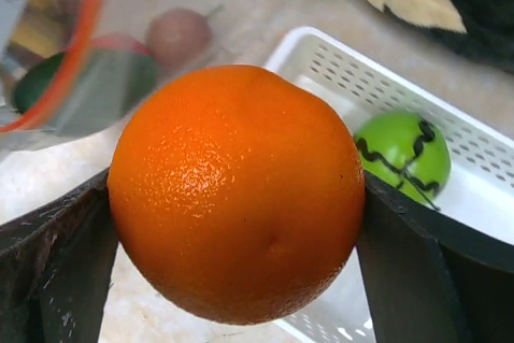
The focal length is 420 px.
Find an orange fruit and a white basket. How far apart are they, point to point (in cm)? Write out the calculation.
Orange fruit: at (236, 174), depth ~ 9.9 cm
White basket: at (505, 193), depth ~ 39.1 cm
Offset across the image ~ 24.9 cm
Depth offset = 39.1 - 9.9 = 29.2 cm
Straight-line distance = sqrt(offset across the image**2 + depth offset**2) = sqrt(24.9**2 + 29.2**2) = 38.4 cm
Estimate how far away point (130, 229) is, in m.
0.11
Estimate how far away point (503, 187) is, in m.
0.39
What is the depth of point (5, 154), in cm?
40.9
